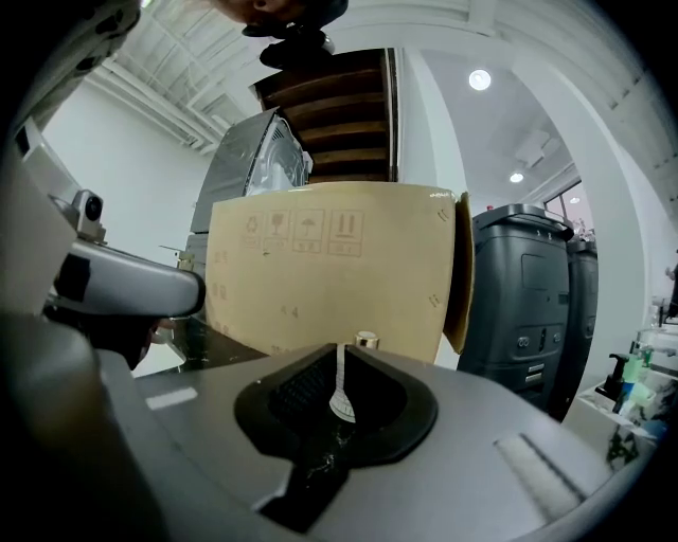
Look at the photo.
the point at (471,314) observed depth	530 mm
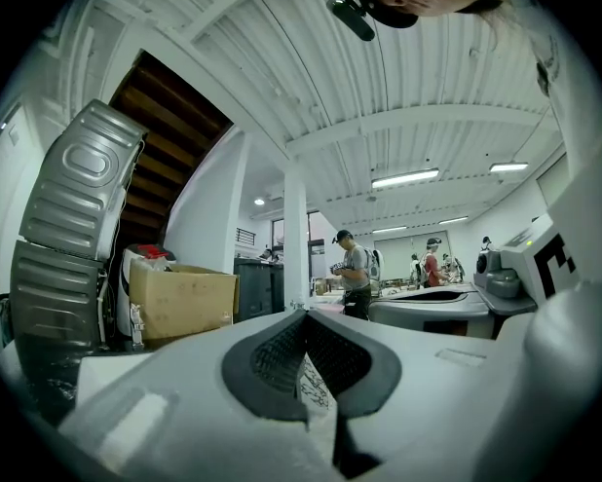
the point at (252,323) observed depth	85 mm
